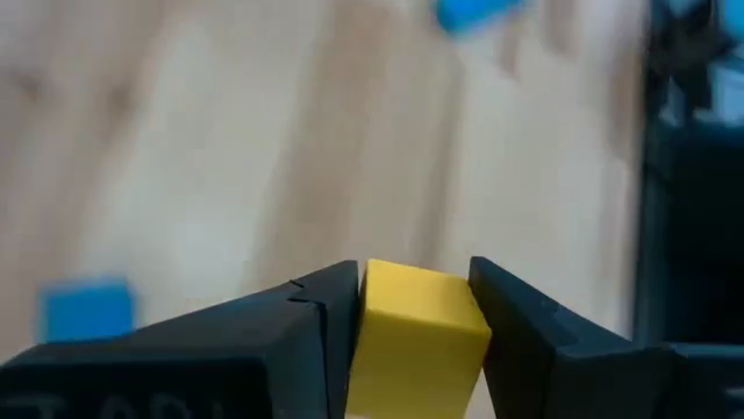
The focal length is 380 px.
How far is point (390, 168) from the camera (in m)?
0.238
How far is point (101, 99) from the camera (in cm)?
22.0
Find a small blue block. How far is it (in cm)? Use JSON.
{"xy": [86, 309], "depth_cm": 19.3}
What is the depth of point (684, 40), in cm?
25.4
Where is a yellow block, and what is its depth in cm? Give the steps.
Pixel: (424, 333)
Opposite edges: (359, 337), (483, 354)
Span in pixels = sqrt((483 - 359)**2 + (354 - 337)**2) = 125 px
True span ~ 2.8 cm
Distance from the camera = focal length * true span / span in pixels = 380 * 2.8 / 125 = 8.5 cm
